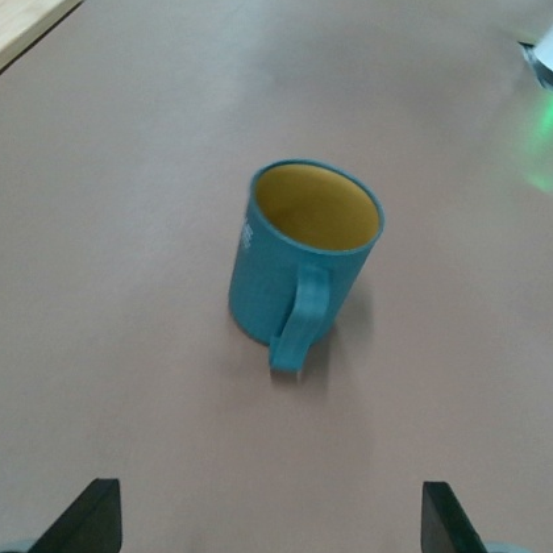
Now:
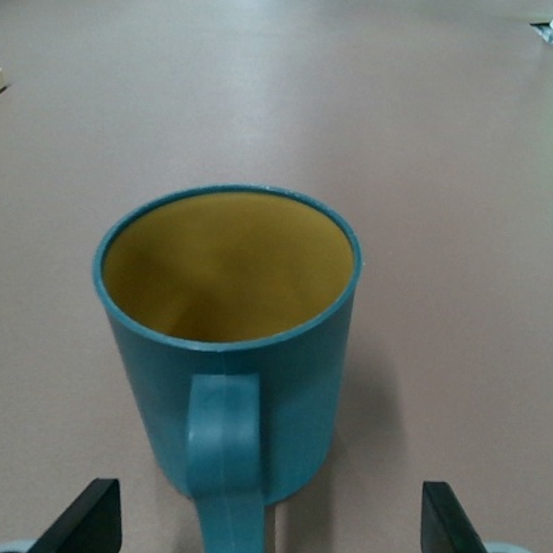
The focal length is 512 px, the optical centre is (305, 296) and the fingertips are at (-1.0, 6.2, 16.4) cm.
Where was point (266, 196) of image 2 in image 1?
[333, 173]
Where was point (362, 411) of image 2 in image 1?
[351, 310]
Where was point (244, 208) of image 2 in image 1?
[319, 176]
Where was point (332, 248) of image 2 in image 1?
[366, 213]
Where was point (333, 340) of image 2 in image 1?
[357, 264]
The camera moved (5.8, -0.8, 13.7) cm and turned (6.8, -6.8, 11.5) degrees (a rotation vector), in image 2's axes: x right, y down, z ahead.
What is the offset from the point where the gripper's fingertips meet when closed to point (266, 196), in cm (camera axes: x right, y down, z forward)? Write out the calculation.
Same point in image 1: (333, 173)
Lens distortion: small
Without the rotation = (333, 173) rotated by (-6.8, 6.8, -11.5) degrees = (374, 225)
Shift in x = 374 - 266 = 108 px
Pixels from centre = 374 - 305 = 69 px
Depth = (focal length * move right - pixels from centre * move ahead) / shift = (512 * 5.8 - 69 * 13.7) / 108 = (2969.6 - 945.3) / 108 = 2024.3 / 108 = 18.7 cm
Right of the camera = (x - centre x) * depth / focal length = (266 - 305) * 18.7 / 512 = -1.4 cm
Down from the camera = (y - centre y) * depth / focal length = (196 - 296) * 18.7 / 512 = -3.7 cm
Offset = (right, down, depth) - fingertips = (-1.4, -3.7, 18.7) - (-1.0, 6.2, 16.4) = (-0.4, -9.9, 2.3) cm
Between the fingers? no
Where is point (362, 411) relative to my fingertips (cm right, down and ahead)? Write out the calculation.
Same point in image 1: (351, 310)
Lens distortion: small
Without the rotation = (351, 310) rotated by (-6.8, 6.8, -11.5) degrees = (422, 356)
Shift in x = 422 - 362 = 60 px
Pixels from centre = 422 - 305 = 117 px
Depth = (focal length * move right - pixels from centre * move ahead) / shift = (512 * 5.8 - 117 * 13.7) / 60 = (2969.6 - 1602.9) / 60 = 1366.7 / 60 = 22.8 cm
Right of the camera = (x - centre x) * depth / focal length = (362 - 305) * 22.8 / 512 = 2.5 cm
Down from the camera = (y - centre y) * depth / focal length = (411 - 296) * 22.8 / 512 = 5.1 cm
Offset = (right, down, depth) - fingertips = (2.5, 5.1, 22.8) - (-1.0, 6.2, 16.4) = (3.5, -1.1, 6.4) cm
Between the fingers? no
